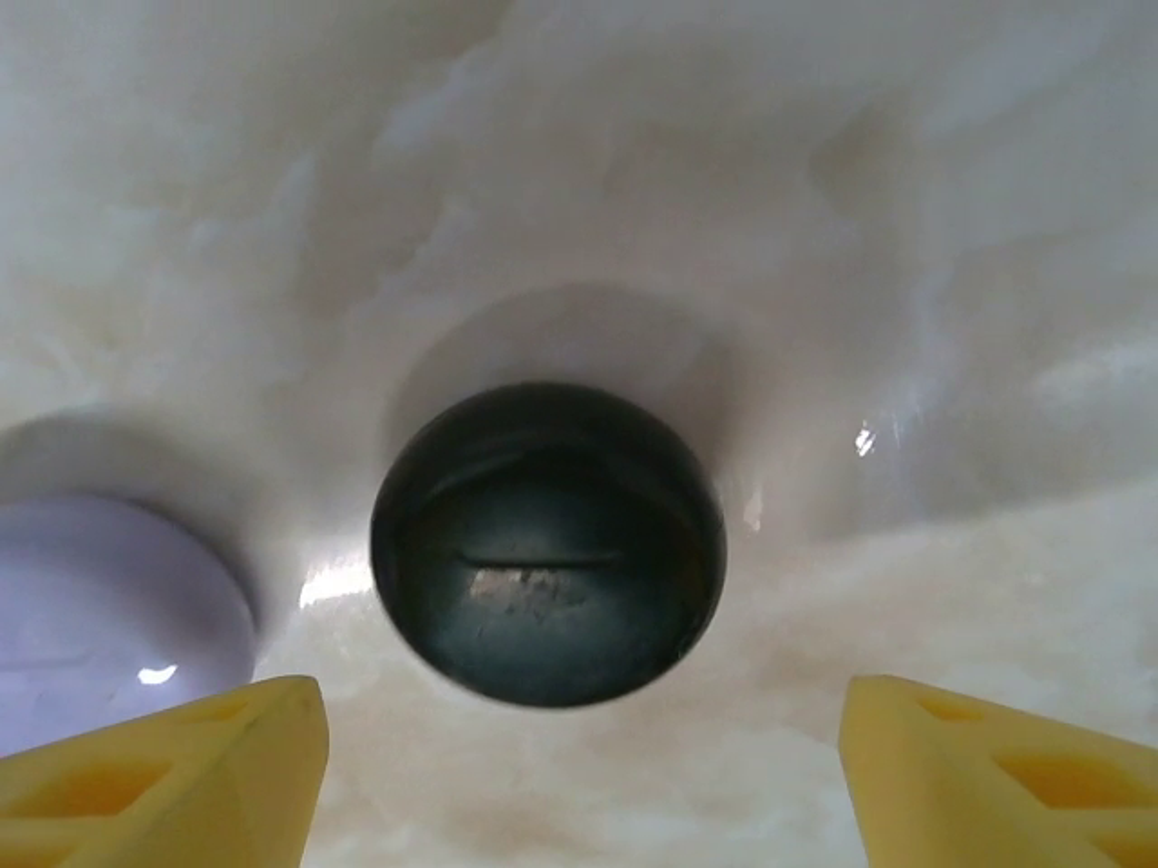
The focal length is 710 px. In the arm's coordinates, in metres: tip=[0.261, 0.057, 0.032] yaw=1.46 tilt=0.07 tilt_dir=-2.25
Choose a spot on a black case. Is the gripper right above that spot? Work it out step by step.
Black case: at (547, 545)
Going straight down, the gripper lands at: (585, 690)
Error right in the picture ≈ -0.005 m
Error up in the picture ≈ 0.023 m
Picture right, in the arm's axes = (cos(yaw), sin(yaw)) = (cos(1.46), sin(1.46)) = (0.111, 0.994)
Picture up, in the arm's axes = (-sin(yaw), cos(yaw)) = (-0.994, 0.111)
Move = error right × picture right + error up × picture up = -0.005 × (0.111, 0.994) + 0.023 × (-0.994, 0.111) = (-0.023, -0.002) m
Target = tip + move = (0.261, 0.057) + (-0.023, -0.002) = (0.238, 0.055) m
Length of the move = √((-0.023)² + (-0.002)²) = 0.023 m
Lined up (within 0.02 m)? 0.023 ≥ 0.02, so no
